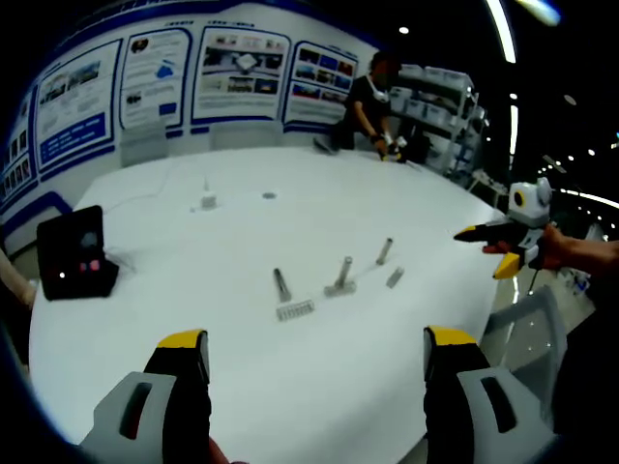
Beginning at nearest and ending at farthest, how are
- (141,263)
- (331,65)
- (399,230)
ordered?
1. (141,263)
2. (399,230)
3. (331,65)

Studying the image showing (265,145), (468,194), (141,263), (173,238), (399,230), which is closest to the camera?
(141,263)

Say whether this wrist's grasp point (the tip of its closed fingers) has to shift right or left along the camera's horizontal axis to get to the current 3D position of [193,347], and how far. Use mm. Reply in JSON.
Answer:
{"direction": "left", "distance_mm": 57}

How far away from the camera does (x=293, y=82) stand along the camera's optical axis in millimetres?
1806

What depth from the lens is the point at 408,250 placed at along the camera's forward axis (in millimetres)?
449

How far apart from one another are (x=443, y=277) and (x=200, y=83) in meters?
2.220

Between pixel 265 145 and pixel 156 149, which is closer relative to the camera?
pixel 265 145

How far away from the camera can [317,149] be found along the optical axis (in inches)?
46.65

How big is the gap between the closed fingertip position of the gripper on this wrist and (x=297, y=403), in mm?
138

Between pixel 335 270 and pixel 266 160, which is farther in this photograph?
pixel 266 160

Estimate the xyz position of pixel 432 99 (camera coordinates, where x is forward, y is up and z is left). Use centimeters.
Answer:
(262.3, 250.0, -217.4)

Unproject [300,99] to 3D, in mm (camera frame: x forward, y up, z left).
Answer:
(1985, 1590, 143)

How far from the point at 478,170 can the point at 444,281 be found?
17.999ft

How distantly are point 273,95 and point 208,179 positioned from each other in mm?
1802

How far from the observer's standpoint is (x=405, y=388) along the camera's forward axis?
193 millimetres

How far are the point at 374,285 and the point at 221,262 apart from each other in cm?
26.8

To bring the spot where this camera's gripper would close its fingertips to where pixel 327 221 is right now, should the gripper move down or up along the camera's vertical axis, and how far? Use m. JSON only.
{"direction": "up", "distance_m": 0.095}

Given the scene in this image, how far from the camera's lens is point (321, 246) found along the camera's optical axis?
40.7cm

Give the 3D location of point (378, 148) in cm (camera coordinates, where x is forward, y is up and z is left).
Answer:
(124.0, 59.5, -44.2)

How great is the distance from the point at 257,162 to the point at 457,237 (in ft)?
2.467

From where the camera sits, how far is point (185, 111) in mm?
1391

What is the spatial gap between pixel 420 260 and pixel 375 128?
1.350 m

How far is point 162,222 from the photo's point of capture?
14.69 inches

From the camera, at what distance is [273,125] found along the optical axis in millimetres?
1009

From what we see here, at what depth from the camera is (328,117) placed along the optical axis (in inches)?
92.27

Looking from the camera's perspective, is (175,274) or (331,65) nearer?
(175,274)

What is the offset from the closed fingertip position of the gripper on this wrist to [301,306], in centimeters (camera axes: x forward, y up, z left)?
(16.6, -4.1, 2.0)
